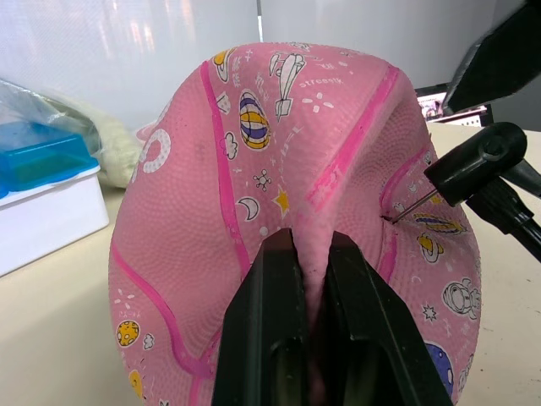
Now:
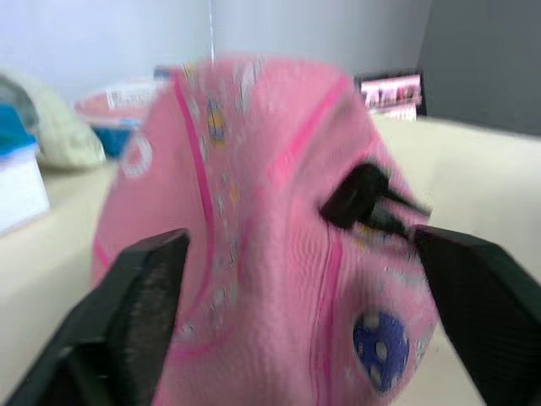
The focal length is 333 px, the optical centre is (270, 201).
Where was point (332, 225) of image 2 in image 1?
moved
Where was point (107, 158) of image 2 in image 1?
hidden
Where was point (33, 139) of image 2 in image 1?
[96, 163]
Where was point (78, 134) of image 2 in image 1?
[135, 157]
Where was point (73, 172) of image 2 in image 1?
hidden
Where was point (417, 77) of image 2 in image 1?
hidden
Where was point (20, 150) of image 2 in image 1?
[85, 172]
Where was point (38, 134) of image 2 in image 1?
[101, 158]
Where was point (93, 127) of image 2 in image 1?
hidden
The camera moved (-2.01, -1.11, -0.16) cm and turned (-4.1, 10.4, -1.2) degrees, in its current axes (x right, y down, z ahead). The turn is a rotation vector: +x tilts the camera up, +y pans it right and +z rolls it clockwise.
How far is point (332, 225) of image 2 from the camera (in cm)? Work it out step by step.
Match in image 1: it moved, so can't triangulate
Estimated depth ≈ 12.4 cm
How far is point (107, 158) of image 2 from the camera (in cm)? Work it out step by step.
Match in image 1: hidden, so can't triangulate
Estimated depth ≈ 42.3 cm
